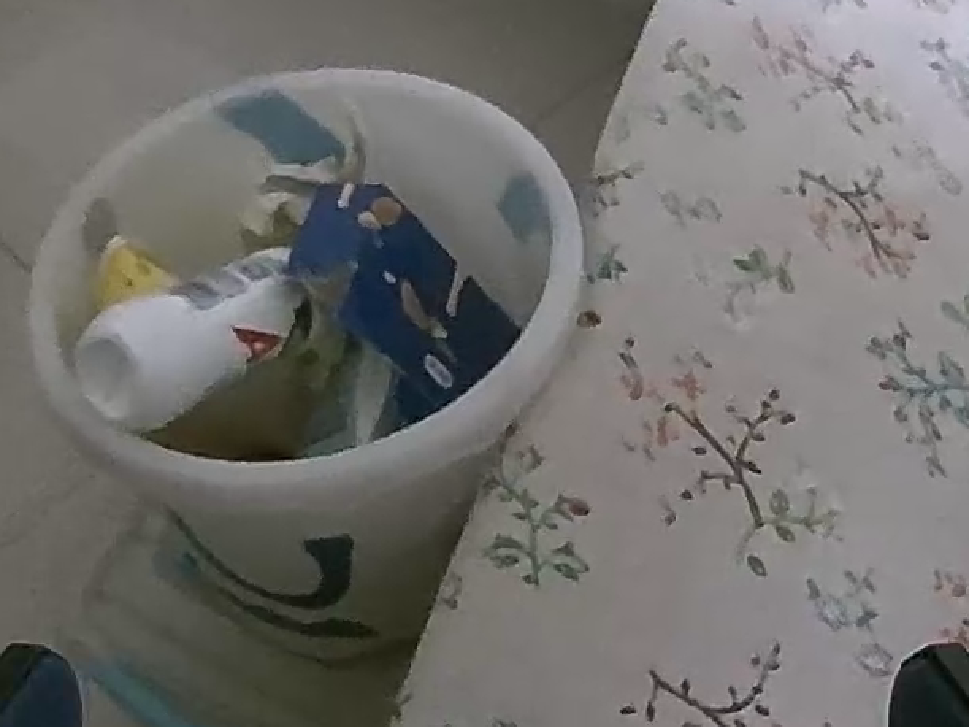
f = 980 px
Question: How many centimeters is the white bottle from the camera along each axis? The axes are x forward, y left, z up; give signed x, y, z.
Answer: [26.6, 9.4, 0.6]

